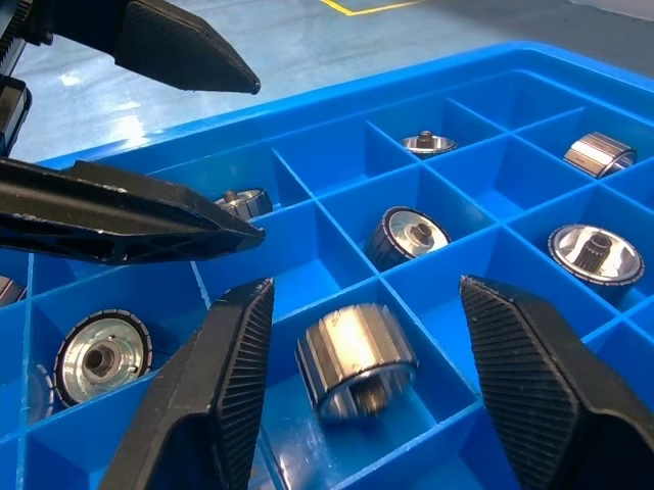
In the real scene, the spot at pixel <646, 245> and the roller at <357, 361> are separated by 14 cm, point to point.
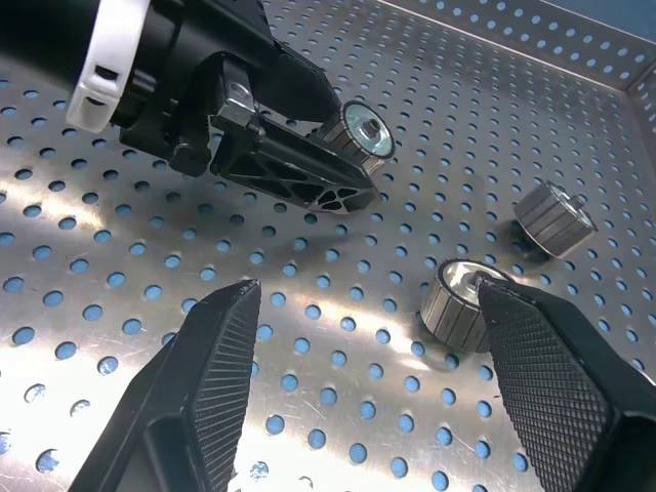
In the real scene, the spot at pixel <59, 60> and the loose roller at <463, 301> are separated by 15 cm, point to point.
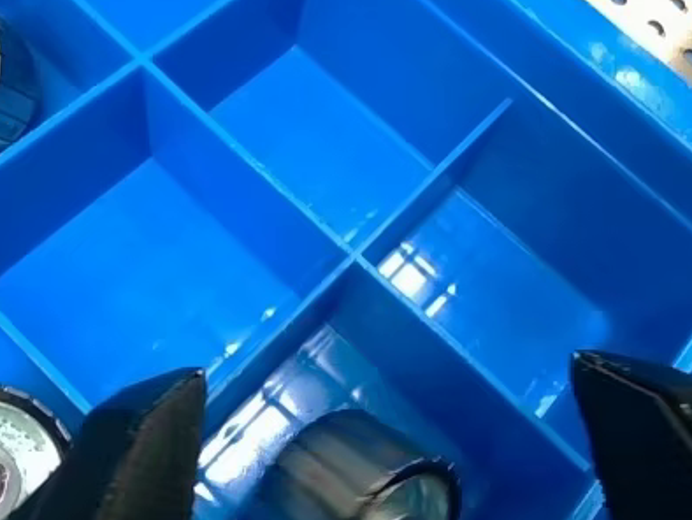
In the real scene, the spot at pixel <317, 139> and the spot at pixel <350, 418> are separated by 9 cm, point to point.
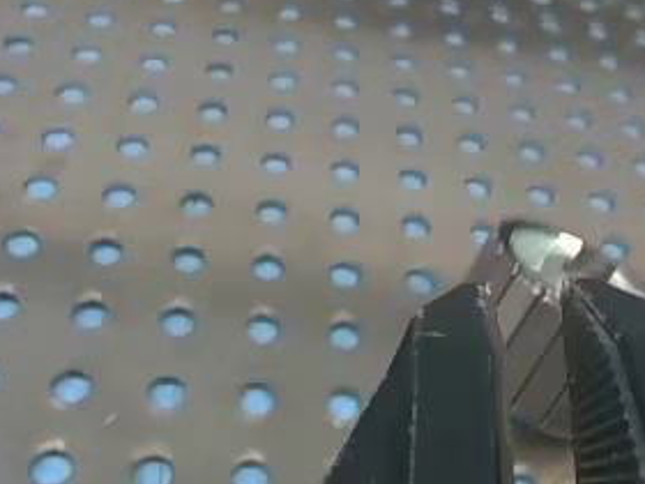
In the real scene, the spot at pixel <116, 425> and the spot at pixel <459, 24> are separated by 16 cm, point to point.
